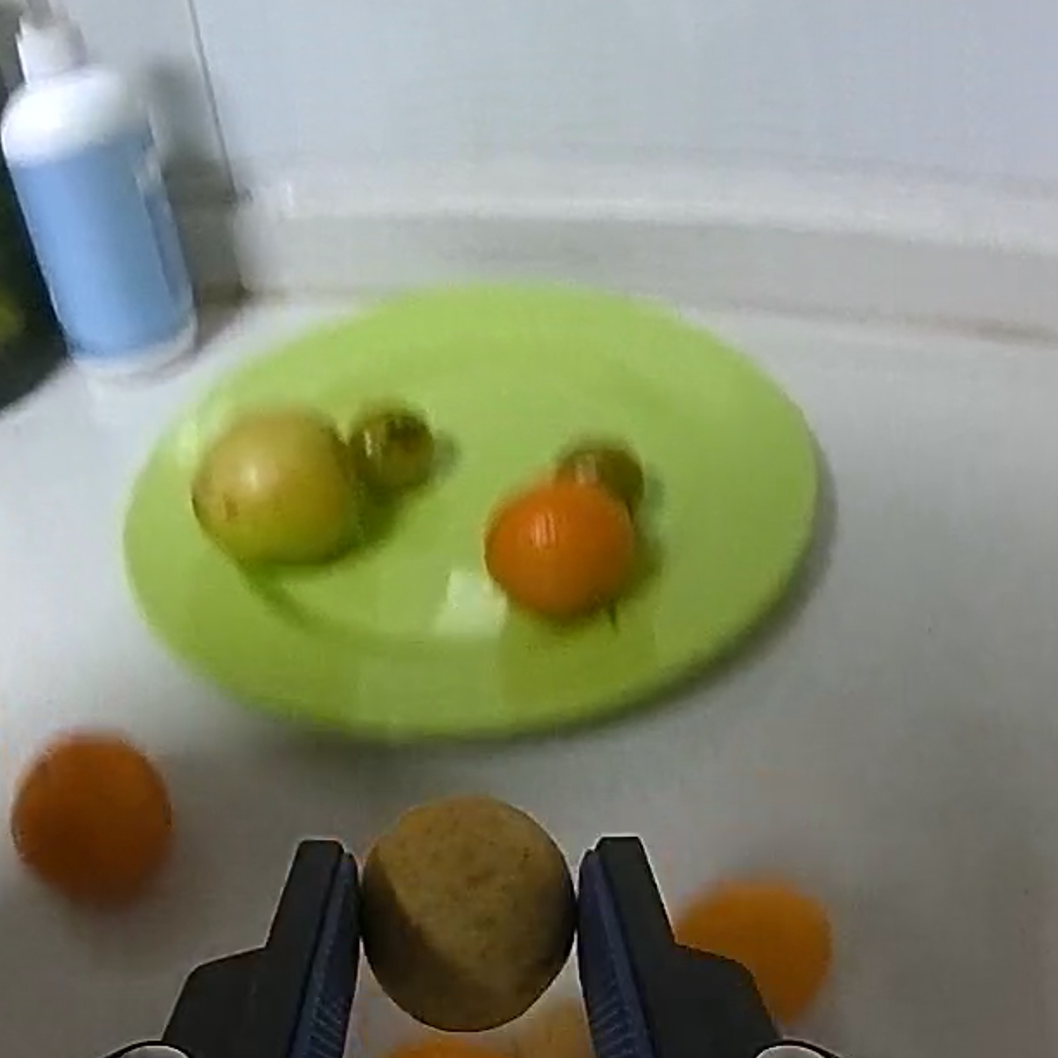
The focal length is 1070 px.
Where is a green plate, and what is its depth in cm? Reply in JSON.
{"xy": [398, 637], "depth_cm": 30.2}
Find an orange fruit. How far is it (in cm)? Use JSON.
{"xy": [90, 816], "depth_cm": 23.4}
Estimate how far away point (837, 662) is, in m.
0.284
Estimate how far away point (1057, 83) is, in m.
0.333
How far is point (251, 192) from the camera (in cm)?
46.1
